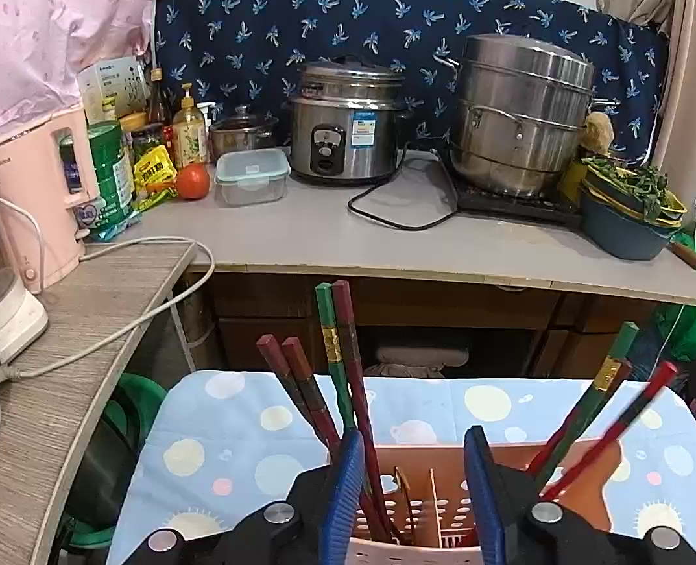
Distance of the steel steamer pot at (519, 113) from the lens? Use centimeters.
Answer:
roughly 64.2cm
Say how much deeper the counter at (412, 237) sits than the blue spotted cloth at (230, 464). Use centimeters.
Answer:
roughly 31.7cm
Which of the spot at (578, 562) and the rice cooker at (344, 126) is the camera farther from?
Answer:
the rice cooker at (344, 126)
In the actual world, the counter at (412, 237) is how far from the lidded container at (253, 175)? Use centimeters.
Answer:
roughly 32.3cm
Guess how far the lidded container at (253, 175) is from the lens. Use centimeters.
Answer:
roughly 73.0cm
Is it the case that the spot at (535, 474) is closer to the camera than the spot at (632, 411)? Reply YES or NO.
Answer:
NO
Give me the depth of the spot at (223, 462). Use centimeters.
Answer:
roughly 35.5cm
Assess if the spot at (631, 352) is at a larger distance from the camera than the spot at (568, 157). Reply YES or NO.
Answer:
YES
